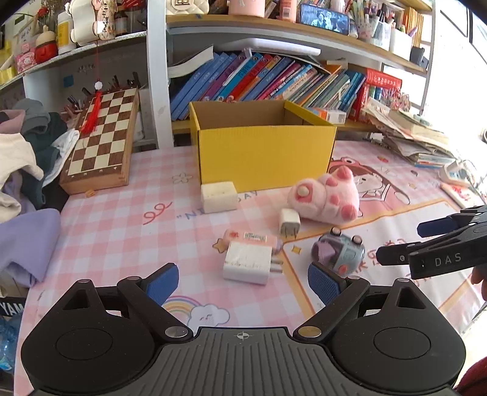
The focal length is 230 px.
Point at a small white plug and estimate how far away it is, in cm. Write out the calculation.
Position in the image: (289, 224)
Edge pixels: (289, 208), (289, 236)
Size in pixels = 236 − 208 = 28 px
Real size ≈ 3.9 cm
Depth = focal length × real size ÷ size in pixels = 230 × 3.9 ÷ 28 = 32.0 cm
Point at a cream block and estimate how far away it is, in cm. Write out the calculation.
Position in the image: (219, 196)
Edge pixels: (201, 199), (237, 194)
Size in pixels = √((237 − 201)² + (199 − 194)²) = 36 px
Real size ≈ 5.5 cm
Depth = focal length × real size ÷ size in pixels = 230 × 5.5 ÷ 36 = 35.1 cm
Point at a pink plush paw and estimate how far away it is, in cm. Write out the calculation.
Position in the image: (327, 196)
Edge pixels: (317, 178), (330, 224)
Size in pixels = √((330 − 317)² + (224 − 178)²) = 48 px
Real size ≈ 6.7 cm
Depth = focal length × real size ÷ size in pixels = 230 × 6.7 ÷ 48 = 32.1 cm
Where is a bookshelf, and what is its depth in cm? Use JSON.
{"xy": [274, 82], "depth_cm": 56.6}
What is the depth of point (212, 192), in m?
0.34
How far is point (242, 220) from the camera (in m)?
0.33
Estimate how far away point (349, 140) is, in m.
0.64
